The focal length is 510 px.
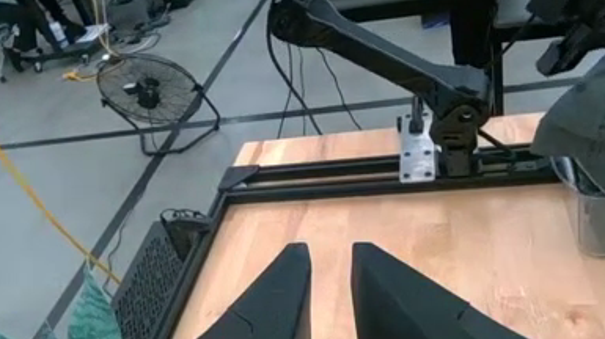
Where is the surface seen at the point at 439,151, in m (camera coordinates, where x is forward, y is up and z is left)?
(0.792, 0.028, -0.208)

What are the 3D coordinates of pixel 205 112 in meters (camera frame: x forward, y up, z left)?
(3.144, 0.357, 0.609)

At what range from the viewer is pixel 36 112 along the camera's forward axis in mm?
3811

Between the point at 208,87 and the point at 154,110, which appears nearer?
the point at 154,110

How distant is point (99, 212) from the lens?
2522 millimetres

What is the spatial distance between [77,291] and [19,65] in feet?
11.659

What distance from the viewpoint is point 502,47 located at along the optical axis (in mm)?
1047

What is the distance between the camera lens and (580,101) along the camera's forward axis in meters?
0.527

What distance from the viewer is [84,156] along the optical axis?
306.4 cm

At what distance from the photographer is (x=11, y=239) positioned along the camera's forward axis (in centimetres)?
245.4

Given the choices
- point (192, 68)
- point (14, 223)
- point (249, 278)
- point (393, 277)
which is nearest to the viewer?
point (393, 277)

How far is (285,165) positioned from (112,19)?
4.841 metres

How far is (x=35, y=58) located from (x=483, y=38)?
15.383 feet

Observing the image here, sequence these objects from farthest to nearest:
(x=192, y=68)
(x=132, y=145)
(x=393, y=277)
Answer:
(x=192, y=68) → (x=132, y=145) → (x=393, y=277)

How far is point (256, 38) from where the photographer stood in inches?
158.07

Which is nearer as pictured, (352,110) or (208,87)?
(352,110)

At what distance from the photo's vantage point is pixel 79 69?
4.394 metres

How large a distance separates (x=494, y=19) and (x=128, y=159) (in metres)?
2.341

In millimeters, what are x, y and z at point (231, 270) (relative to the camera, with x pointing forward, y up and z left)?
(716, -143, 101)

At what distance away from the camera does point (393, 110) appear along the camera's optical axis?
106.72 inches

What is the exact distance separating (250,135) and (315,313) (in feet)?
7.299

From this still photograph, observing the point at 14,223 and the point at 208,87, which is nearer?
the point at 14,223

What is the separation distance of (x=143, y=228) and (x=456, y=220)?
1.895 meters
